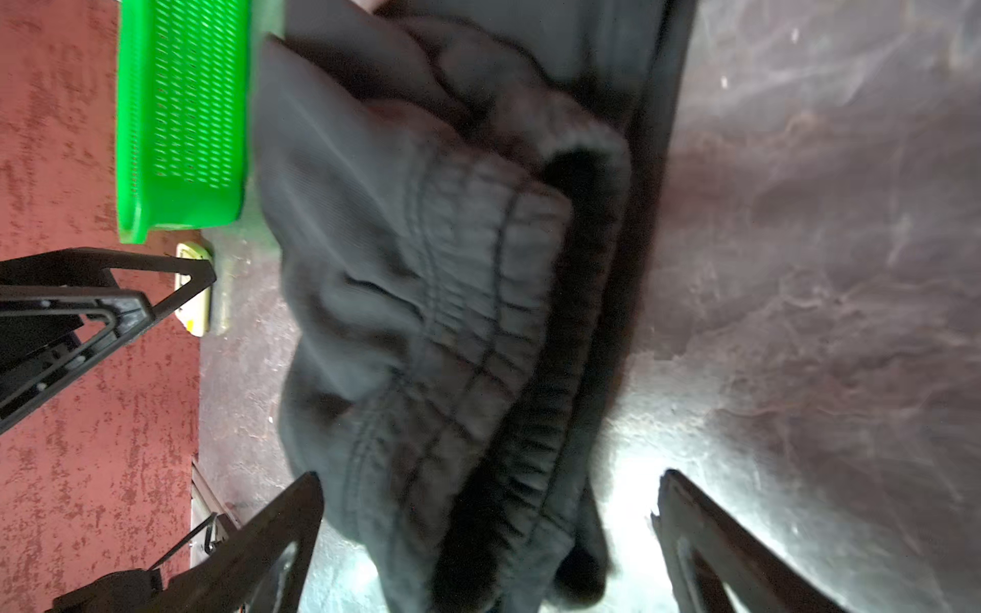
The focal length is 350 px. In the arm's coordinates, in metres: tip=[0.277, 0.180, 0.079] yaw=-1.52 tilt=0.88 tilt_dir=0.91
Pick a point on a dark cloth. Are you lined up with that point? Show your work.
Dark cloth: pixel (451, 188)
Where the gripper would land if it went straight down: (569, 444)
Gap right in the image ≈ -0.005 m
Gap up in the image ≈ 0.079 m
Image right, in the arm's axes = (cos(yaw), sin(yaw)) = (cos(-1.52), sin(-1.52)) = (0.051, -0.999)
Image up, in the arm's axes = (-sin(yaw), cos(yaw)) = (0.999, 0.051)
Move = gap right · image right + gap up · image up = -0.005 · (0.051, -0.999) + 0.079 · (0.999, 0.051) = (0.079, 0.009) m
Goal = tip + move = (0.277, 0.180) + (0.079, 0.009) = (0.356, 0.189) m
Distance to move = √(0.079² + 0.009²) = 0.080 m
Lined up (within 0.02 m)? 0.080 ≥ 0.02, so no
